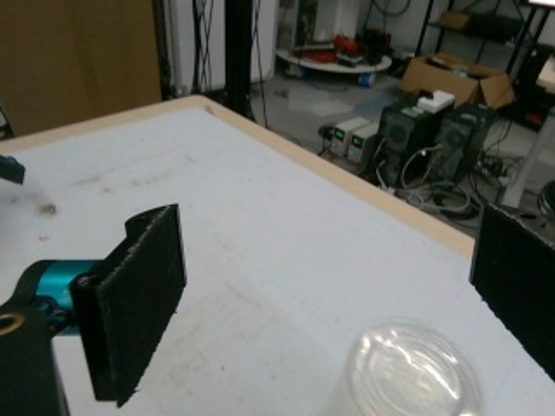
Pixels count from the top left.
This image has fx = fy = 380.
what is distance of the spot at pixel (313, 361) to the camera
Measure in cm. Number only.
33.4
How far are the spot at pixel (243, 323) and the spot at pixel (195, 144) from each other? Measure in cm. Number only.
36.5
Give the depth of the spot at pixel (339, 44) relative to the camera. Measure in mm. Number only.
2906
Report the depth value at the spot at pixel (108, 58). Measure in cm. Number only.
181.5
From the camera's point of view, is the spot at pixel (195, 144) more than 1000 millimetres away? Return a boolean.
False
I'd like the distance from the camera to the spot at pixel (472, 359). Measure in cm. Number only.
34.5
